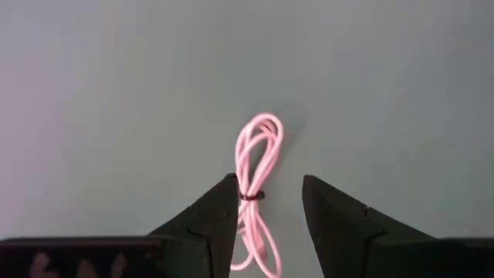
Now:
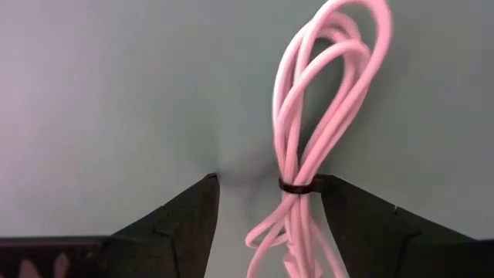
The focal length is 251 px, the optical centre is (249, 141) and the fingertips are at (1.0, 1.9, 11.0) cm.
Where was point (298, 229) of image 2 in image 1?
[252, 221]
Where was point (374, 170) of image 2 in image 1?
[291, 188]
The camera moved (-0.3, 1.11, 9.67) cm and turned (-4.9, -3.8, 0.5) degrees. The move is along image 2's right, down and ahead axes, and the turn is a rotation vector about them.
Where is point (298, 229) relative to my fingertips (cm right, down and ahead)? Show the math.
In image 1: (252, 221)
Lens distortion: small
With the camera's turn undone = (252, 221) rotated by (4.9, 3.8, -0.5) degrees = (269, 198)
Parallax in y = 198 - 229 = -31 px
Pixels from centre = 198 - 141 = 57 px
Depth = (focal length · move down - pixels from centre · move ahead) / parallax = (251 · 1.11 - 57 · 9.67) / (-31) = (278.61 - 551.19) / (-31) = -272.58 / (-31) = 8.8 cm
Right of the camera = (x - centre x) · depth / focal length = (298 - 249) · 8.8 / 251 = 1.7 cm
Down from the camera = (y - centre y) · depth / focal length = (229 - 141) · 8.8 / 251 = 3.1 cm
From the fingertips = (right, down, depth) - fingertips = (1.7, 3.1, 8.8) - (1.0, 1.9, 11.0) = (0.7, 1.2, -2.2) cm
Between the fingers? yes
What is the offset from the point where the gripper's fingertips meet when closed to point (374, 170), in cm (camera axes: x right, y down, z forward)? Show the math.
In image 1: (291, 188)
Lens distortion: small
With the camera's turn undone = (291, 188) rotated by (4.9, 3.8, -0.5) degrees = (308, 166)
Parallax in x = 308 - 374 = -66 px
Pixels from centre = 308 - 249 = 59 px
Depth = (focal length · move right - pixels from centre · move ahead) / parallax = (251 · (-0.3) - 59 · 9.67) / (-66) = (-75.3 - 570.53) / (-66) = -645.83 / (-66) = 9.8 cm
Right of the camera = (x - centre x) · depth / focal length = (374 - 249) · 9.8 / 251 = 4.9 cm
Down from the camera = (y - centre y) · depth / focal length = (170 - 141) · 9.8 / 251 = 1.1 cm
From the fingertips = (right, down, depth) - fingertips = (4.9, 1.1, 9.8) - (1.0, 1.9, 11.0) = (3.9, -0.8, -1.2) cm
Between the fingers? maybe
